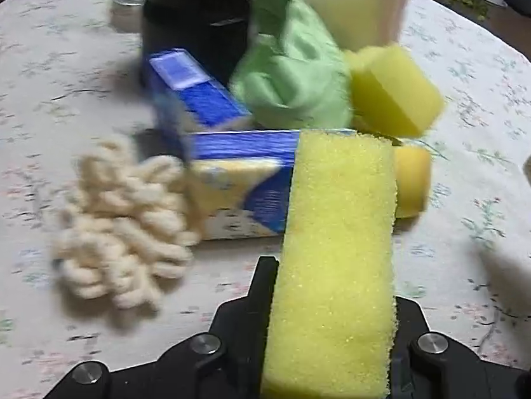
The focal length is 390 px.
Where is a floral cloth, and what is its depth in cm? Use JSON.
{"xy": [518, 286], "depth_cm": 19.8}
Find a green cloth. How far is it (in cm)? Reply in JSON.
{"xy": [293, 79], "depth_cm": 17.9}
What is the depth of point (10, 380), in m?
0.11
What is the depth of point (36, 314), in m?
0.14
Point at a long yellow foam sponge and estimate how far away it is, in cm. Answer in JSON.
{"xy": [331, 312], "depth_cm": 7.3}
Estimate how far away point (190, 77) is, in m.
0.19
